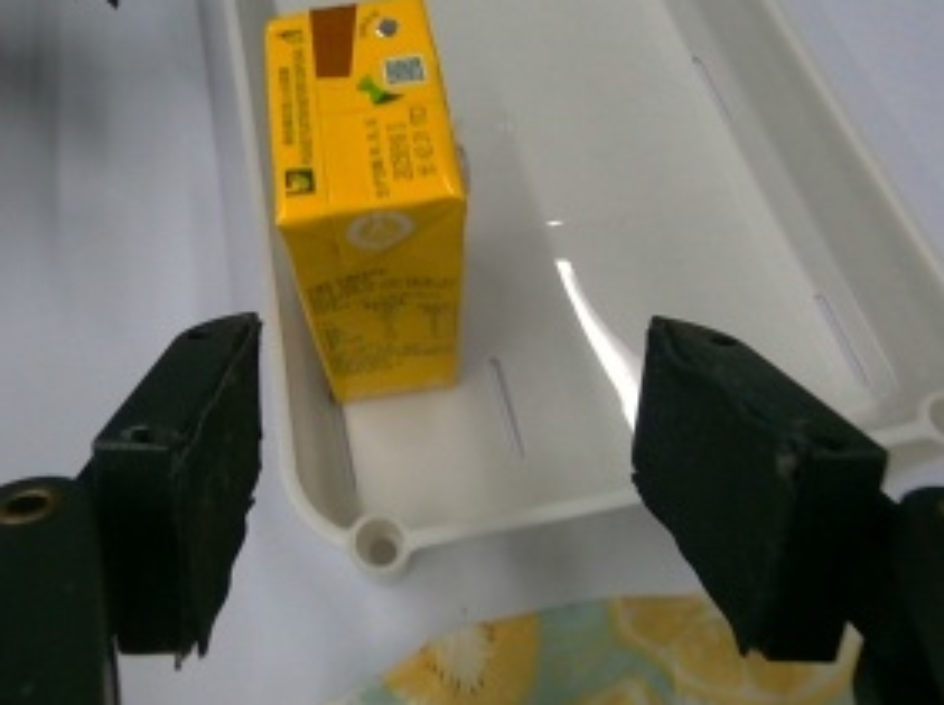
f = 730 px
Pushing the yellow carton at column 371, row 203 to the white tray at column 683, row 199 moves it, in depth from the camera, farther
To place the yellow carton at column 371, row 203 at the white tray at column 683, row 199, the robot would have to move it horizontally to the right in the image.
